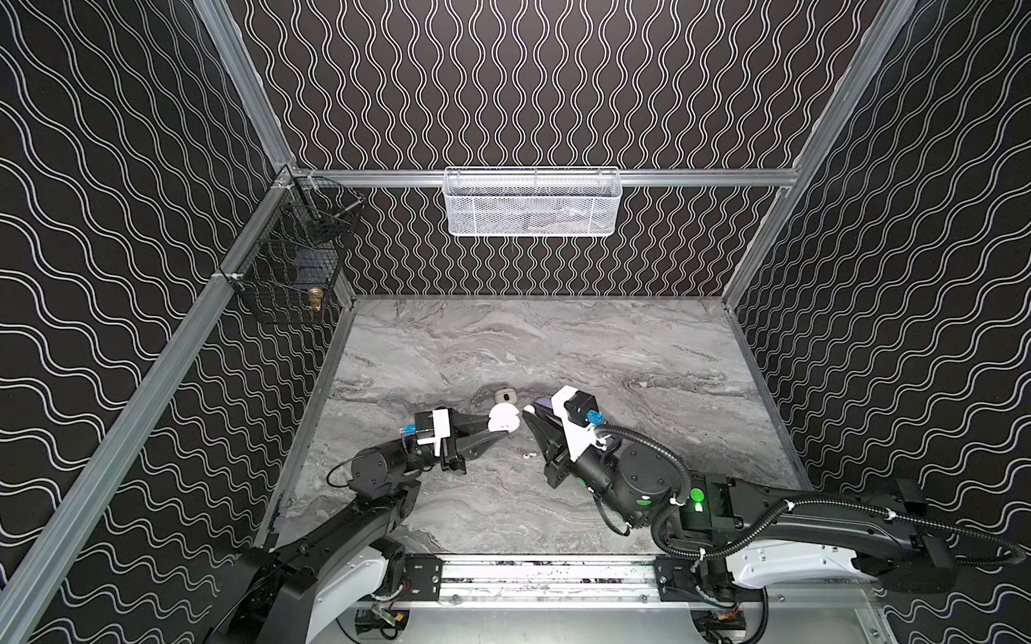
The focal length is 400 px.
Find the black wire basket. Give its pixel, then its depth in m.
(285, 268), 0.952 m
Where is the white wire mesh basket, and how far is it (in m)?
(480, 202), 1.039 m
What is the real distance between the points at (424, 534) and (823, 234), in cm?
107.0
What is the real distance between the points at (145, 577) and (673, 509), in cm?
75.7
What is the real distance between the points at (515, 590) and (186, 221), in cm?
86.1
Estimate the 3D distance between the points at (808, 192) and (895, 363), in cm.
45.5
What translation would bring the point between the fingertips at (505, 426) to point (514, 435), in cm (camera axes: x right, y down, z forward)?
1.5, 1.4, 0.2
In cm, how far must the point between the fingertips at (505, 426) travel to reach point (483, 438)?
3.9
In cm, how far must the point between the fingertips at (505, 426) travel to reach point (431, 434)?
12.3
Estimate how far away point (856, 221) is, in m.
0.79
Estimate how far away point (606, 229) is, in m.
0.92
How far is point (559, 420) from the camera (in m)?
0.48
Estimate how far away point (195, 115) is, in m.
0.67
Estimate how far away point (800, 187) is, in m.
0.95
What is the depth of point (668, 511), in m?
0.46
